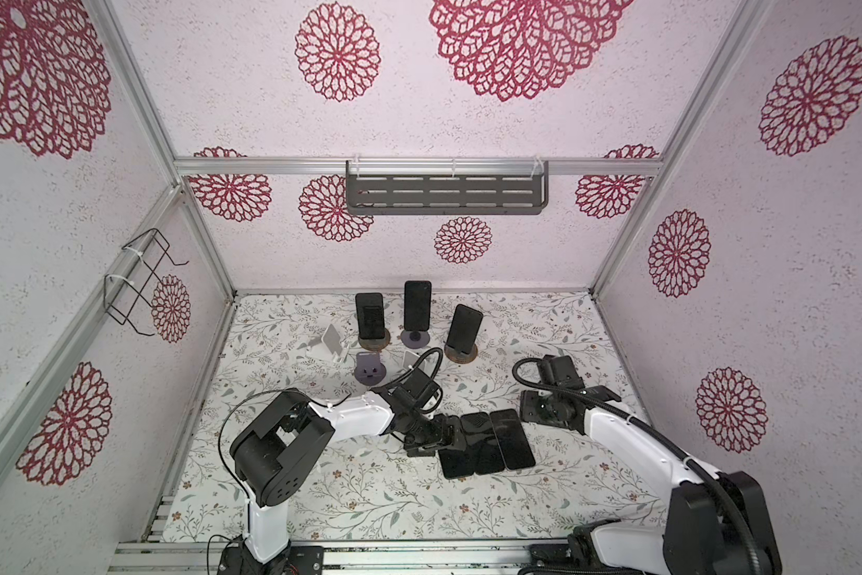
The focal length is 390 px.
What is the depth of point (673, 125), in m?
0.889
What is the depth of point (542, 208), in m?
0.943
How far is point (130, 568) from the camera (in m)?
0.768
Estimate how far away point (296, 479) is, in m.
0.506
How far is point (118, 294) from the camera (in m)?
0.735
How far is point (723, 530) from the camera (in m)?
0.452
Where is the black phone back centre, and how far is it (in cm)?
(418, 294), 101.5 cm
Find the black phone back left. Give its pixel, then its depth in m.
(370, 307), 1.129 m
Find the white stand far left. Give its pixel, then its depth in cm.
(331, 339), 103.4 cm
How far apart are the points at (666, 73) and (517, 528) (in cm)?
100.0
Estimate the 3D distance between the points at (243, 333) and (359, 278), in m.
0.390
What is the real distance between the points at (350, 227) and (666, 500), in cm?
92.9
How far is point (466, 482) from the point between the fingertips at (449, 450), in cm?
7.9
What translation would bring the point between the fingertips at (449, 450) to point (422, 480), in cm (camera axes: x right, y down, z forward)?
-6.0, 6.3, -1.5
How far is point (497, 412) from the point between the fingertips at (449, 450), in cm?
17.7
